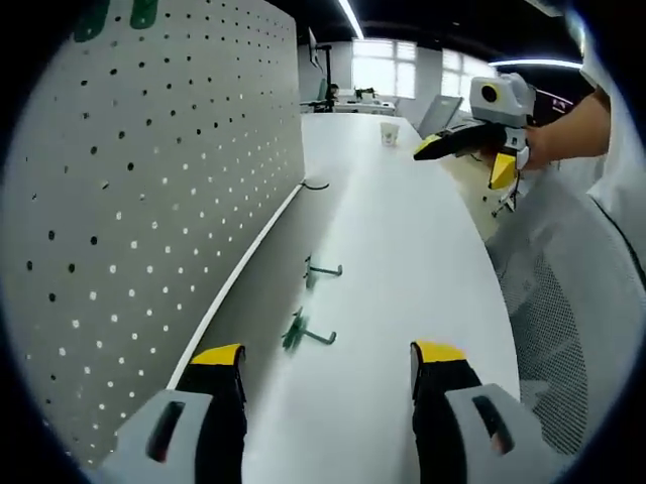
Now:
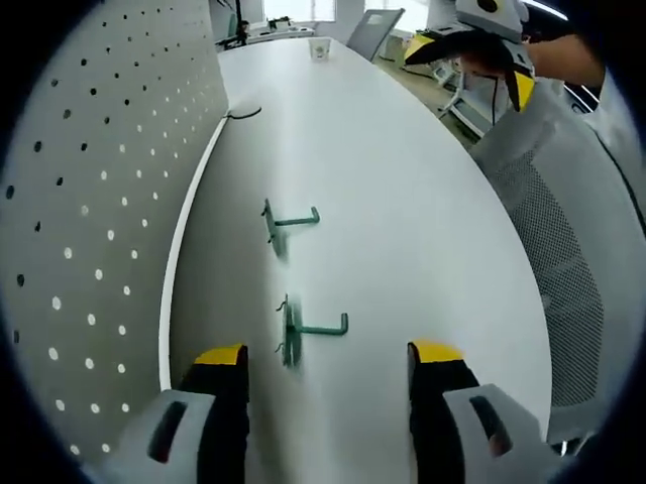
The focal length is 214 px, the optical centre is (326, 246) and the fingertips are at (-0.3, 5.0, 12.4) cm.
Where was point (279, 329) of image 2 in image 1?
[288, 325]
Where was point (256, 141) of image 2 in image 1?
[318, 211]
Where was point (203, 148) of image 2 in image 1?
[277, 204]
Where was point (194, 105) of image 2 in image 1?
[270, 164]
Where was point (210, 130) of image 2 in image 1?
[285, 193]
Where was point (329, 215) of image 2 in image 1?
[352, 273]
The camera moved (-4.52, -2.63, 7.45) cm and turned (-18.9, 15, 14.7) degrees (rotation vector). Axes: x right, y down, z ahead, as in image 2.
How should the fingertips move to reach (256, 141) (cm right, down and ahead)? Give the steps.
Same point in image 1: (318, 211)
Lens distortion: too large to triangulate
Depth: about 23.1 cm
Right of the camera: about -8.6 cm
Down from the camera: about -13.0 cm
From the fingertips = (right, down, depth) - fingertips = (-8.6, -13.0, 23.1) - (-0.3, 5.0, 12.4) = (-8.3, -18.0, 10.7) cm
Between the fingers? no
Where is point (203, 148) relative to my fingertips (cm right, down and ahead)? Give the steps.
Same point in image 1: (277, 204)
Lens distortion: too large to triangulate
Depth: about 20.5 cm
Right of the camera: about -14.7 cm
Down from the camera: about -11.7 cm
From the fingertips = (right, down, depth) - fingertips = (-14.7, -11.7, 20.5) - (-0.3, 5.0, 12.4) = (-14.4, -16.7, 8.1) cm
Between the fingers? no
